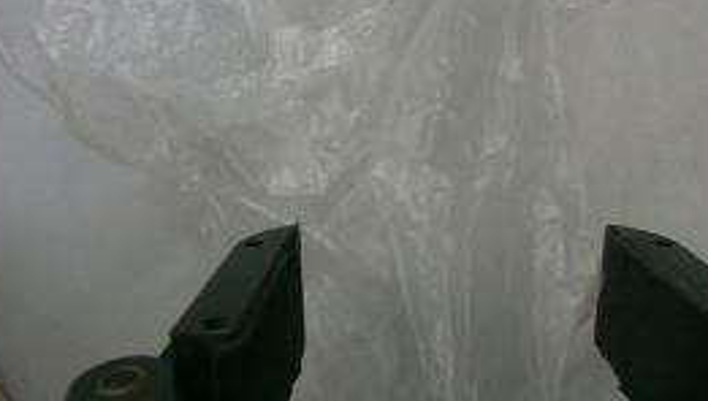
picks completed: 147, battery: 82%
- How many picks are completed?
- 147 picks
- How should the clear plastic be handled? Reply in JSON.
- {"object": "clear plastic", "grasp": "pinch a loose fold", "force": "gentle", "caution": "thin film may tear or snag"}
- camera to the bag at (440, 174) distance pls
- about 0.116 m
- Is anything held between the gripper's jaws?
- No, nothing appears gripped
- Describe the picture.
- Two dark gripper jaws are open in front of a crumpled, see-through plastic sheet or bag lying against a plain pale grey surface.
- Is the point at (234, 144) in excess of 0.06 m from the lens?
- yes
